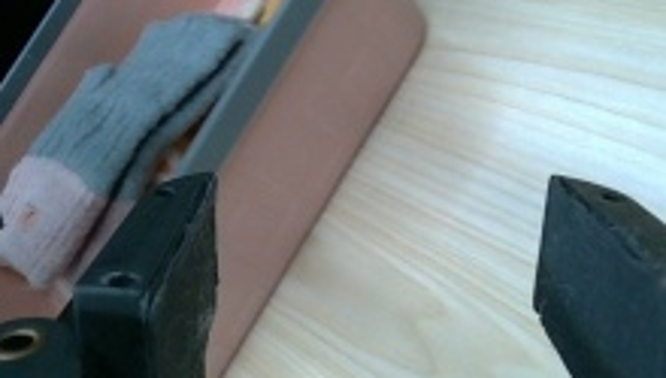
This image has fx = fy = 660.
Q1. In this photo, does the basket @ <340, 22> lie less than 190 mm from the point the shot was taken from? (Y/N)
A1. N

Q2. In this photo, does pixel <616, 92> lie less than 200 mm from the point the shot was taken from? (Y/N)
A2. N

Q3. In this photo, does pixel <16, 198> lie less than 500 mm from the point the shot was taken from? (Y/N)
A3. Y

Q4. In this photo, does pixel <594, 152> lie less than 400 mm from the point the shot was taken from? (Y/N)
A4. Y

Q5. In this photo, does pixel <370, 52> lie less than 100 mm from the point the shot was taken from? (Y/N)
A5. N

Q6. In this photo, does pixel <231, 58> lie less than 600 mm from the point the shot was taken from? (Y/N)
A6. Y

